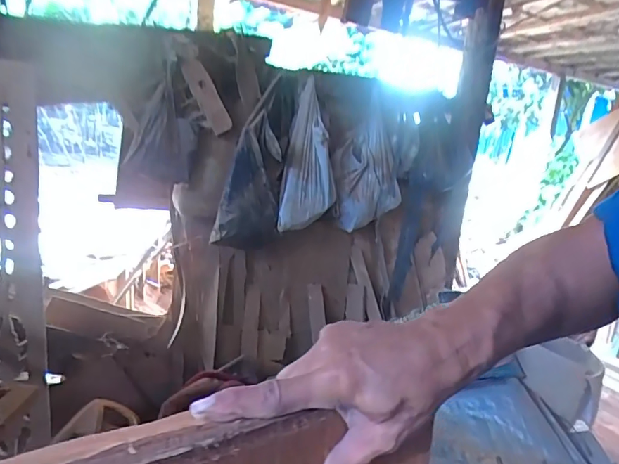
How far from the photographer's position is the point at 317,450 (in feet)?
0.975

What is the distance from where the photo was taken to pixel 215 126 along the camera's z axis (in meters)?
1.212

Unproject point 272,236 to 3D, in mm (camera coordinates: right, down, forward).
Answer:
(-107, 13, 1347)

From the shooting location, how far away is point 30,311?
0.867 m

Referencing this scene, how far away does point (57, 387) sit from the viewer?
125.6cm

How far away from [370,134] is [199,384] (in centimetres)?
98.8

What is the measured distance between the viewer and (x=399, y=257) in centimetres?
174.4

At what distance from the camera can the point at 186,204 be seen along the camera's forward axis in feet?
4.072

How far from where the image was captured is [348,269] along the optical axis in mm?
1650

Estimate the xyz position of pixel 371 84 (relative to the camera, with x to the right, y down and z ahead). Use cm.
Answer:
(23.6, -56.1, 177.6)

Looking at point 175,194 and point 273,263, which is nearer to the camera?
point 175,194

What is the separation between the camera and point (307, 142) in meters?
1.436

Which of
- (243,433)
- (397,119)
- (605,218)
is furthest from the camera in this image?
(397,119)

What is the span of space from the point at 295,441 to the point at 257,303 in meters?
1.246

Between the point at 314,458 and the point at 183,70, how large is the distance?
109.2 cm

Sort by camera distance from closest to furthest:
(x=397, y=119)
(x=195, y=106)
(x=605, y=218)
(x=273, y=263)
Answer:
1. (x=605, y=218)
2. (x=195, y=106)
3. (x=273, y=263)
4. (x=397, y=119)

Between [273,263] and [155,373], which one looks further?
[273,263]

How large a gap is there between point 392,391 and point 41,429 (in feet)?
2.849

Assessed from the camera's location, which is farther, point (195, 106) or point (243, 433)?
point (195, 106)

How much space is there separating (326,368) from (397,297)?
152.9 cm

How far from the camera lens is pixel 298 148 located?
1419 mm

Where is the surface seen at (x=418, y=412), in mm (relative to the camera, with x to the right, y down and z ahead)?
(67, 110, 285)

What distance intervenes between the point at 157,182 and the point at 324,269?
0.643 metres
